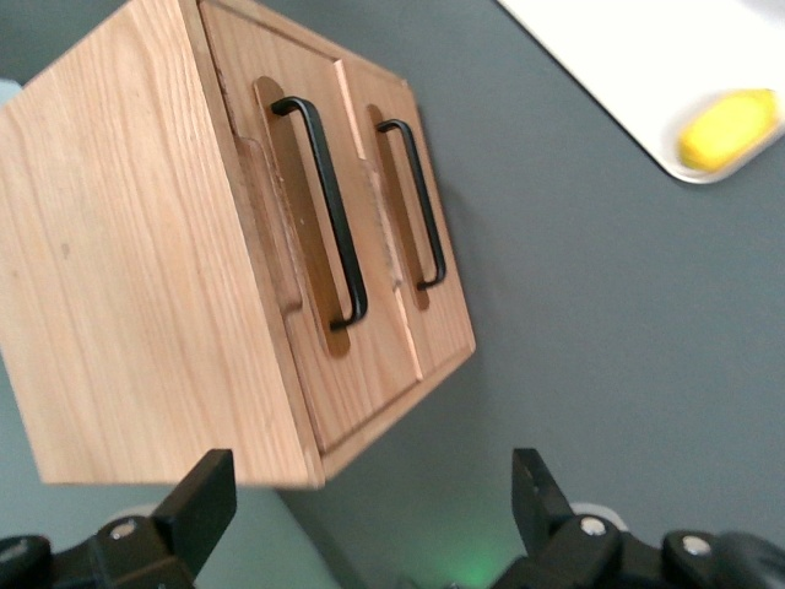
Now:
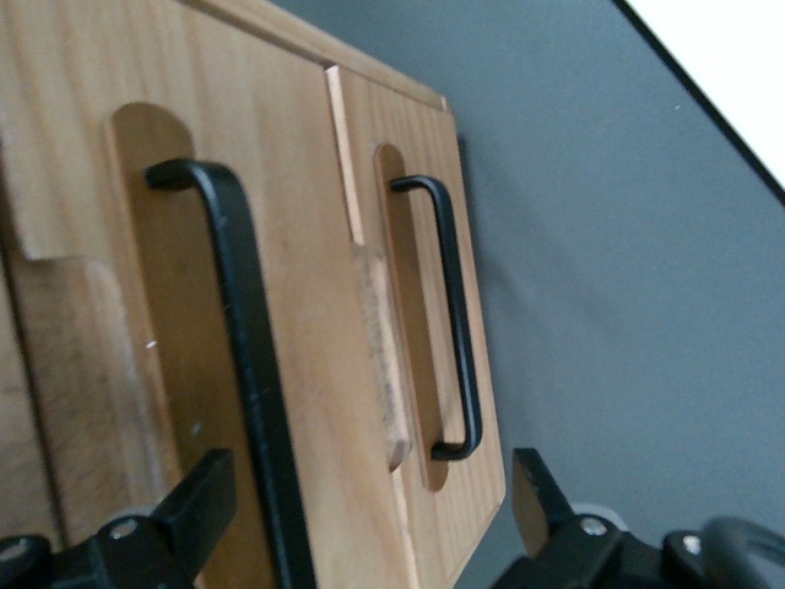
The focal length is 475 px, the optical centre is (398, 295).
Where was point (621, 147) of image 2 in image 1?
[518, 98]
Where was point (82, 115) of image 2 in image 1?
[246, 82]
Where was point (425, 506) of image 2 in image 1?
[416, 317]
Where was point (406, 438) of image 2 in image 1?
[401, 278]
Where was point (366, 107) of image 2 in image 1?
[357, 83]
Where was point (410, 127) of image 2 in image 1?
[384, 96]
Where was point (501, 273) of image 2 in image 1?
[455, 193]
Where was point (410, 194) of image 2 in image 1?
[388, 134]
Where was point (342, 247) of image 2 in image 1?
[353, 160]
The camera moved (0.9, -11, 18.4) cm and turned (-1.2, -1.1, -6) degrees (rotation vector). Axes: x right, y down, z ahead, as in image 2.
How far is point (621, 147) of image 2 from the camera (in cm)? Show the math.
Same point in image 1: (518, 98)
Lens distortion: small
Corrected for the turn = (518, 98) rotated by (1.2, 1.1, 6) degrees = (550, 99)
Parallax in x = 550 - 621 = -71 px
Pixels from centre = 550 - 398 = 152 px
Depth = (focal length × move right - pixels from centre × move ahead) / parallax = (475 × 0.9 - 152 × 18.4) / (-71) = (427.5 - 2796.8) / (-71) = -2369.3 / (-71) = 33.4 cm
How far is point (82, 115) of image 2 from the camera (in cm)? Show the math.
Same point in image 1: (246, 82)
Lens distortion: small
Corrected for the turn = (246, 82) rotated by (1.2, 1.1, 6) degrees = (278, 57)
Parallax in x = 278 - 82 = 196 px
Pixels from centre = 278 - 398 = -120 px
Depth = (focal length × move right - pixels from centre × move ahead) / parallax = (475 × 0.9 - (-120) × 18.4) / 196 = (427.5 - (-2208)) / 196 = 2635.5 / 196 = 13.4 cm
